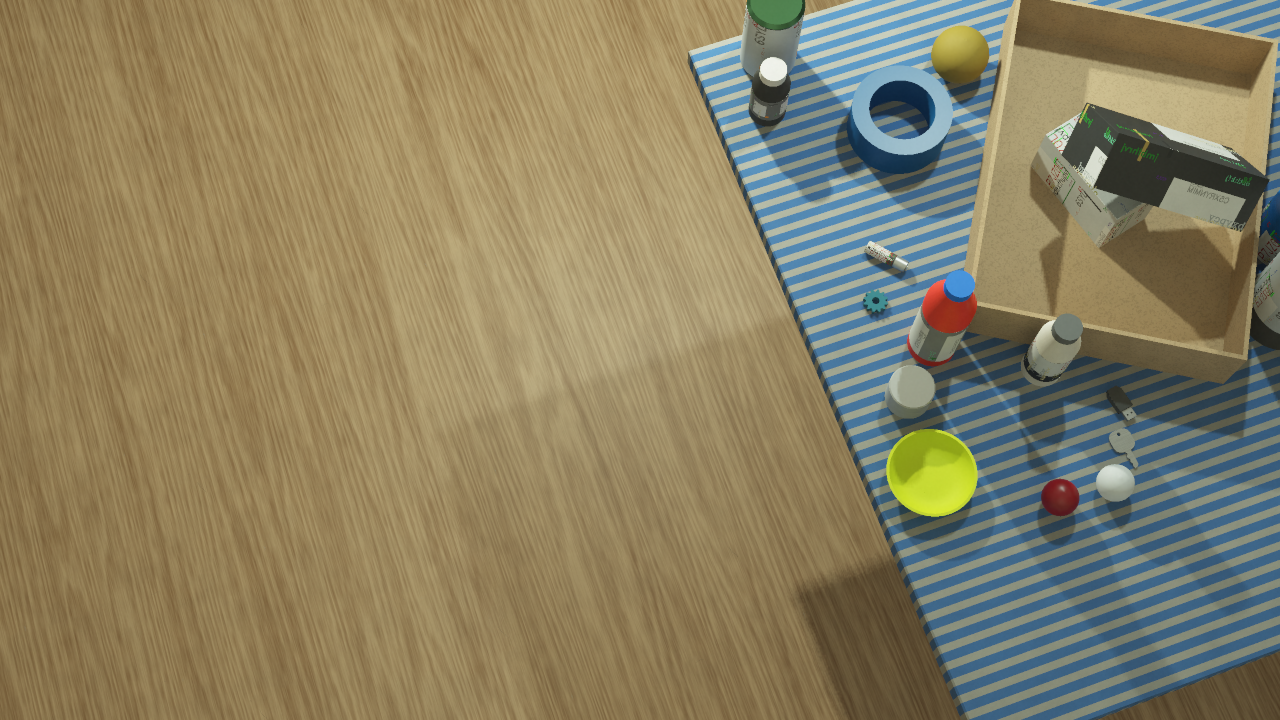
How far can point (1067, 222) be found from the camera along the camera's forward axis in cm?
190.9

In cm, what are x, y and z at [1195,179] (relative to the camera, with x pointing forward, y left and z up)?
(174.9, -58.0, 18.9)

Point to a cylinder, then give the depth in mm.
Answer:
(910,391), 1802 mm

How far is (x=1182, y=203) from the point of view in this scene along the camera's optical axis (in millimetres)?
1761

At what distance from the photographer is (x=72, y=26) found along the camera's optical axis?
2.860 metres

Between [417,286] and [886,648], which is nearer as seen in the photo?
[886,648]

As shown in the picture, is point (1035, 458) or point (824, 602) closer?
point (1035, 458)

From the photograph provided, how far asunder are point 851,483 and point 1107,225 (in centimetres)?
83.5

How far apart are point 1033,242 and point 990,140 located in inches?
4.94

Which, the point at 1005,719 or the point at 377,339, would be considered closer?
the point at 1005,719

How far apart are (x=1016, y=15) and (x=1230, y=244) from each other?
35.7 cm

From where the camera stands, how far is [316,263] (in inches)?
106.75

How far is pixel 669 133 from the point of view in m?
2.800

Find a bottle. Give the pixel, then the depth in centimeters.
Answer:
[1052, 350], 175.8 centimeters

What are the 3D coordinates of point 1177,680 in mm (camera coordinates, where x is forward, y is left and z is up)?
(1732, -556, -332)

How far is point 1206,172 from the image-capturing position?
1.747 m

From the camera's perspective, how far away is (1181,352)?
5.882ft

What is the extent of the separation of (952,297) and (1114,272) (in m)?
0.289

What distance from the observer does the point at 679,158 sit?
278.4cm
